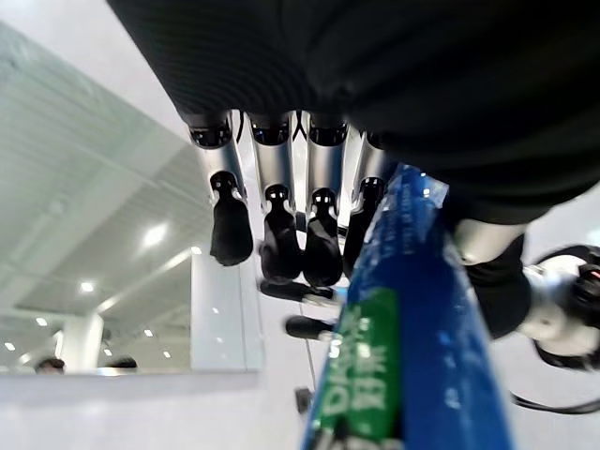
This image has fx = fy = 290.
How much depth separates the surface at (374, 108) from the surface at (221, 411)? 43.6cm
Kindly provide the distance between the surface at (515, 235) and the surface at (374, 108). 6.4cm
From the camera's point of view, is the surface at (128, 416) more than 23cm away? yes
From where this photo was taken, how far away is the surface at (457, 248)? 9.8cm
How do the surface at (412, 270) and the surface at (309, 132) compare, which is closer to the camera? the surface at (412, 270)
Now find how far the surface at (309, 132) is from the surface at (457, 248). 6.6cm
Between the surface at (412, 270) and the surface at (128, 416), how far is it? 46.1cm
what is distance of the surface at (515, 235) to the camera 8.9cm
